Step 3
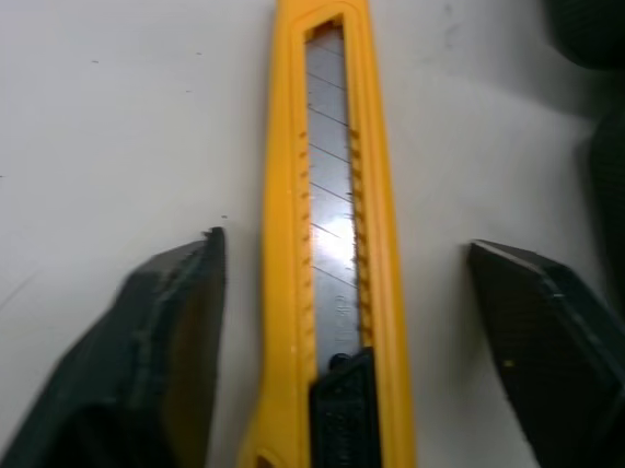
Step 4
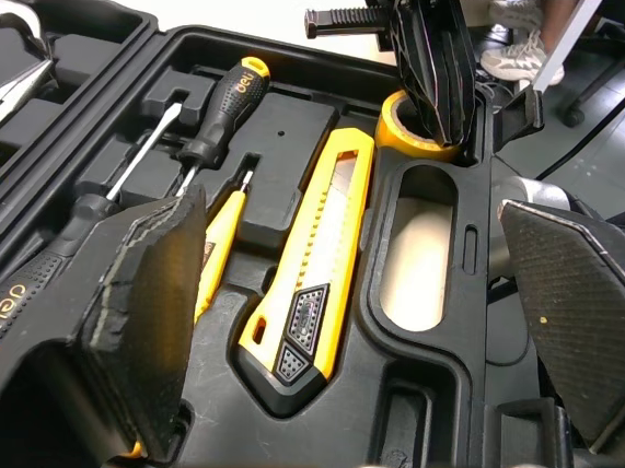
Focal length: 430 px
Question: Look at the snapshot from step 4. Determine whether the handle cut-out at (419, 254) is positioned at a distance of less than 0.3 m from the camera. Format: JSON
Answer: {"answer": true}

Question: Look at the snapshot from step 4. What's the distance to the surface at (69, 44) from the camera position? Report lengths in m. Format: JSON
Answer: {"answer_m": 0.242}

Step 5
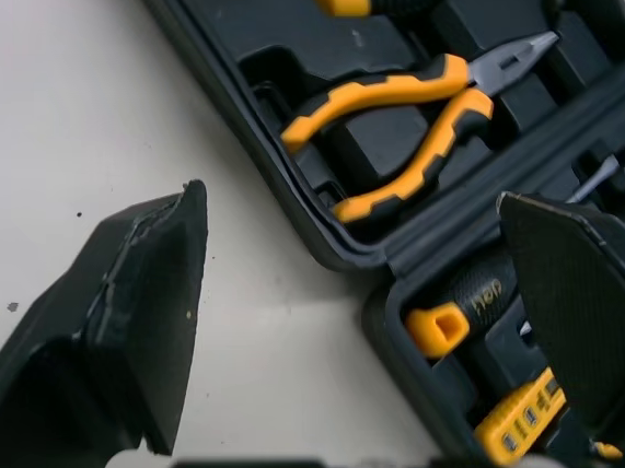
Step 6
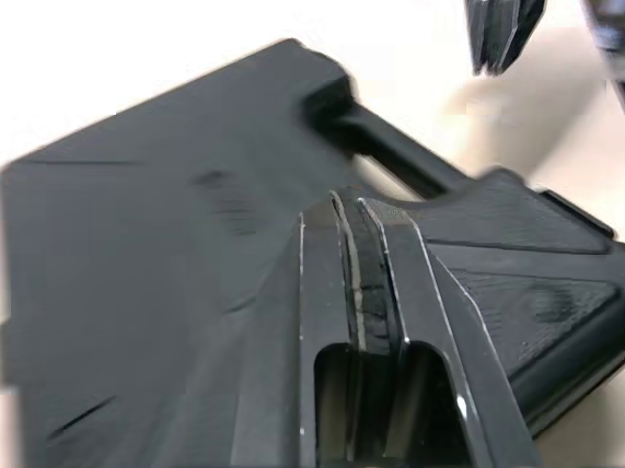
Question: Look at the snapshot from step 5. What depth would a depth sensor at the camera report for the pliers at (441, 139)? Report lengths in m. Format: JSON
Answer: {"answer_m": 0.163}

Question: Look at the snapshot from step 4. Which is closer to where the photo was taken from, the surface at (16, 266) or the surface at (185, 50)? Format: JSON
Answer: {"answer": "surface at (16, 266)"}

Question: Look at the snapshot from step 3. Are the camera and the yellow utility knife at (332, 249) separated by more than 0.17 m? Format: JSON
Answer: {"answer": false}

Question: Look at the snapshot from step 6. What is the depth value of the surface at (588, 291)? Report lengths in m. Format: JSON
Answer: {"answer_m": 0.117}

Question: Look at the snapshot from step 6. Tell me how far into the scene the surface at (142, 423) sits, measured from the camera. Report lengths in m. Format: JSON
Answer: {"answer_m": 0.117}

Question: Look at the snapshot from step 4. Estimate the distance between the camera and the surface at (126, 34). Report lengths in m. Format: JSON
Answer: {"answer_m": 0.259}

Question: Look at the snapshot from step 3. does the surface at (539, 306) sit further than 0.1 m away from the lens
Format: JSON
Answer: {"answer": false}

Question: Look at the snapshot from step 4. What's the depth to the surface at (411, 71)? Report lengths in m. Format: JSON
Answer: {"answer_m": 0.204}

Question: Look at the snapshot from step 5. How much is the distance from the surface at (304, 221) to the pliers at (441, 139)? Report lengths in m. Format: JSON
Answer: {"answer_m": 0.064}

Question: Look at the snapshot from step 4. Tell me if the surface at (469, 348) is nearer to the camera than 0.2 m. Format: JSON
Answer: {"answer": true}

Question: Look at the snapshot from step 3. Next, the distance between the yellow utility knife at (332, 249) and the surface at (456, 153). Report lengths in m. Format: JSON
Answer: {"answer_m": 0.043}

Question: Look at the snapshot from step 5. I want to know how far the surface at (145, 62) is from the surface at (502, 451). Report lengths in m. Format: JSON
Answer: {"answer_m": 0.185}

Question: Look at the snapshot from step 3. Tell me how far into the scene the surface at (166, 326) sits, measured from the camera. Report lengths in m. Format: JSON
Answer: {"answer_m": 0.062}

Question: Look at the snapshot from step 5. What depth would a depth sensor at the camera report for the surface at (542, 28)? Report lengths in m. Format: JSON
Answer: {"answer_m": 0.195}

